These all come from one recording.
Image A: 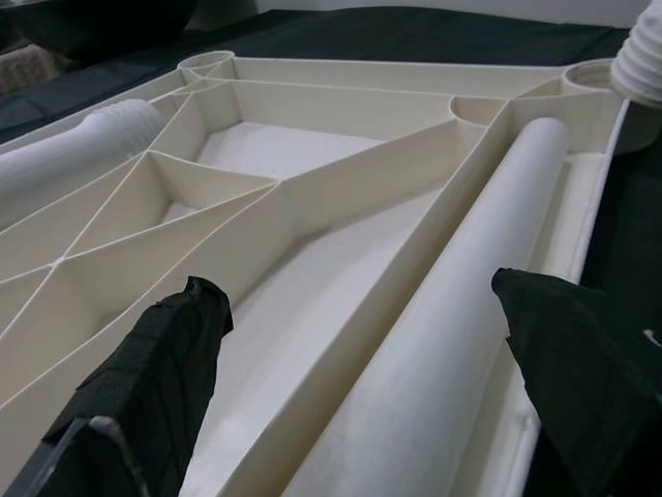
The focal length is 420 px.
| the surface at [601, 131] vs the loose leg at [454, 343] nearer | the loose leg at [454, 343] |
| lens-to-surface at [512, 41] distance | 42.2 cm |
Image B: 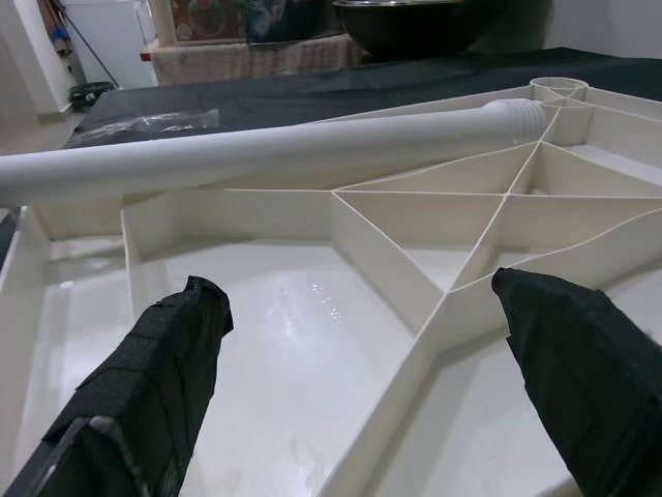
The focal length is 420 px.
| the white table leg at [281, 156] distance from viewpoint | 26.0 cm |
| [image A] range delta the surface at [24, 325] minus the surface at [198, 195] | -8.3 cm |
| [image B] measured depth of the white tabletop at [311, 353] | 18.1 cm |
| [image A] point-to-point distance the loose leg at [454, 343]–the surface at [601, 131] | 15.8 cm |
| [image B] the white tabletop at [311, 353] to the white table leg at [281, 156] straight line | 13.1 cm |
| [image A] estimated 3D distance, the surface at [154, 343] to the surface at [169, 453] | 1.9 cm |
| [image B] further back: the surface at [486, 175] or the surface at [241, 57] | the surface at [241, 57] |
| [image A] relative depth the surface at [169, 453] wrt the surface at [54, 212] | -15.5 cm |
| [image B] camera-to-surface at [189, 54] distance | 91.3 cm |
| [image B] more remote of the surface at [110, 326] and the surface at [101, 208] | the surface at [101, 208] |
